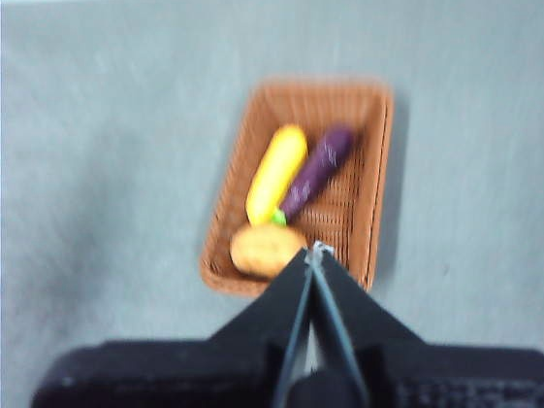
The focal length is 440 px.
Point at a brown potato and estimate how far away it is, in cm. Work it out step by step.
Location: (264, 249)
Opposite edges: (239, 271), (284, 226)
Apparent span = sqrt((284 - 239)^2 + (271 - 226)^2) = 64 px
True span ≈ 7.1 cm
Depth = focal length * true span / apparent span = 440 * 7.1 / 64 = 48.8 cm
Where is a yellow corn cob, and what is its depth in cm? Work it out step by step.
Location: (275, 172)
Opposite edges: (258, 166), (290, 183)
Apparent span = sqrt((290 - 258)^2 + (183 - 166)^2) = 36 px
True span ≈ 4.8 cm
Depth = focal length * true span / apparent span = 440 * 4.8 / 36 = 58.7 cm
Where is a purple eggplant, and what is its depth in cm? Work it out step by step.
Location: (318, 170)
Opposite edges: (285, 215), (350, 127)
Apparent span = sqrt((350 - 285)^2 + (215 - 127)^2) = 109 px
True span ≈ 14.2 cm
Depth = focal length * true span / apparent span = 440 * 14.2 / 109 = 57.3 cm
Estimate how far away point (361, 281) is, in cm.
44.5
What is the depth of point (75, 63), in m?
0.779
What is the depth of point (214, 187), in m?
0.605
